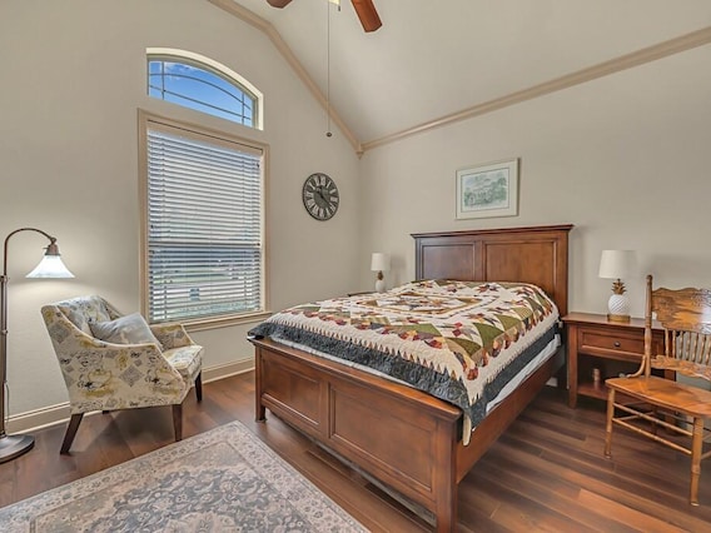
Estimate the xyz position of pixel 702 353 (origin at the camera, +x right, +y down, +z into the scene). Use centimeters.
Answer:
(221, 55, 207)

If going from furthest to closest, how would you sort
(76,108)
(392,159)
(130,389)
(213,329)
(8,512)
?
(392,159), (213,329), (76,108), (130,389), (8,512)

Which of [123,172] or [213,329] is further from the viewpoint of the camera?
[213,329]

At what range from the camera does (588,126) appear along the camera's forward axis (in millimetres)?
3044

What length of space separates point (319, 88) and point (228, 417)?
3986 mm

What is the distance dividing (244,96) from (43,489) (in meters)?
3.78

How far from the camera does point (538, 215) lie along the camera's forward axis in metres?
3.36

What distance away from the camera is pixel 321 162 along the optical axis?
14.8 feet

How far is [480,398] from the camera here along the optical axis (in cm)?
155

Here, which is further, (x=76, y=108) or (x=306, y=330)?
(x=76, y=108)

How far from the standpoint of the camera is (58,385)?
2611 mm

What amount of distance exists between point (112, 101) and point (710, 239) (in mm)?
4941

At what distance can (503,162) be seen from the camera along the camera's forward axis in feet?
11.7

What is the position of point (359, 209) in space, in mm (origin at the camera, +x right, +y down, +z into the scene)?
(71, -875, 5089)

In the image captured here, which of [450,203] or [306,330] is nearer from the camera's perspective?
[306,330]

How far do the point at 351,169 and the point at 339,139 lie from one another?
0.45 meters

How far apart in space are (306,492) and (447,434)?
88cm

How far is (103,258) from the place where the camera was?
9.15 ft

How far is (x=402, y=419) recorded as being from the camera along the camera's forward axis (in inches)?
64.5

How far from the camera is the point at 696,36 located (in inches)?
99.5

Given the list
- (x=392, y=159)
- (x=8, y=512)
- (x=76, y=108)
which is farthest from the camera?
(x=392, y=159)

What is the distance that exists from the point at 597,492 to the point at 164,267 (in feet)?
12.0

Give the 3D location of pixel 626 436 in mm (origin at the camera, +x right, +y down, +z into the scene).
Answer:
(1900, 1188, 2293)
